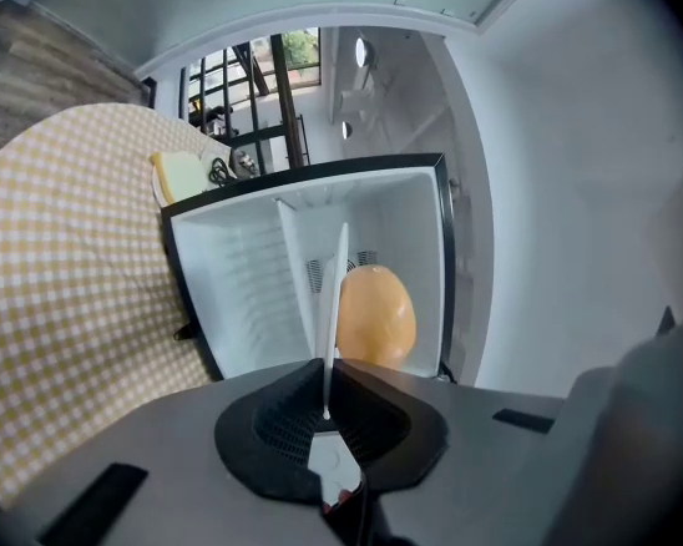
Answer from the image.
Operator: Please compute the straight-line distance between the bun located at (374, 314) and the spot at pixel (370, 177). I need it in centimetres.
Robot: 20.7 cm.
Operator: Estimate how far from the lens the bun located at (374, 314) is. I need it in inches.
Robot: 4.9 in.
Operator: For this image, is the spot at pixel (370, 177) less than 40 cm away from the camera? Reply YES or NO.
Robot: YES.
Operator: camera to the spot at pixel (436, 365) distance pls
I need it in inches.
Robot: 13.3 in.
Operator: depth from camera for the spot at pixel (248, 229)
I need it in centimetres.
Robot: 42.2 cm.
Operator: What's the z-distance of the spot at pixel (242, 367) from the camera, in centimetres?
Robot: 35.1 cm.
